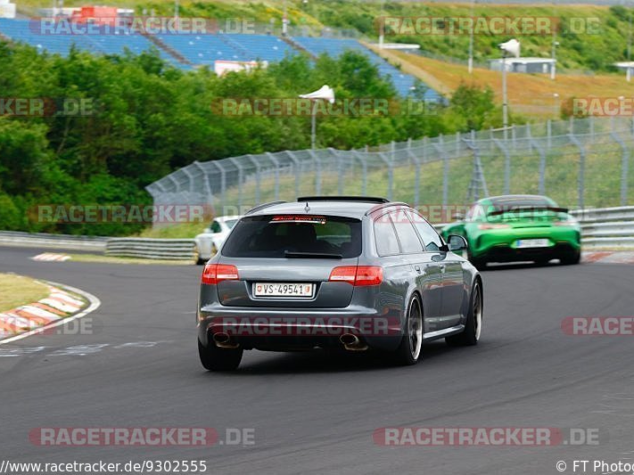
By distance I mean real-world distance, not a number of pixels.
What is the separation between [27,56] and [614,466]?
251 ft

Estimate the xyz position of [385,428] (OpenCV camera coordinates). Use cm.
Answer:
(40, 112, 784)

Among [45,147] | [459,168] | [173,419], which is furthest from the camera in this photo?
[45,147]

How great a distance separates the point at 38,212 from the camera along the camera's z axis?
69.5m

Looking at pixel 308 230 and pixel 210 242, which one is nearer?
pixel 308 230

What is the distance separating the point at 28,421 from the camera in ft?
27.8

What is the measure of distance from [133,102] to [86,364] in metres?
67.4

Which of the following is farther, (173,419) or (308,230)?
(308,230)

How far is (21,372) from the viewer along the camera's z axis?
11.4 meters

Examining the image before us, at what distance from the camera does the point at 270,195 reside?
43.8m

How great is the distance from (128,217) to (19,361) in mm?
59582

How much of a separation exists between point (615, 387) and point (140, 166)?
68970mm

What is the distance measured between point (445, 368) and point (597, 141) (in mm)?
20874

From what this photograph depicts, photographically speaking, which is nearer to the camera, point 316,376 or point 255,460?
point 255,460

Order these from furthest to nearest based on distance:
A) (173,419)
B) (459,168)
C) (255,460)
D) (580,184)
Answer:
(459,168) → (580,184) → (173,419) → (255,460)

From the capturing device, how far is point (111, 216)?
6968 centimetres

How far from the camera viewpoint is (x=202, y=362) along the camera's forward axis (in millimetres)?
11036

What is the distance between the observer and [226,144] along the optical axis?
256 feet

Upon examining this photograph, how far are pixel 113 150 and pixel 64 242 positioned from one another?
2158cm

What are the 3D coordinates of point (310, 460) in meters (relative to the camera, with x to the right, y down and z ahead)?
(-0.03, 1.15, 6.90)

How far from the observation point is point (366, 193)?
126 ft

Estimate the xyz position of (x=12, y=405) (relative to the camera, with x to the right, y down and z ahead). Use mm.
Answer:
(-2108, 1159, 9253)

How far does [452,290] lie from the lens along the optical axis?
12.0 m
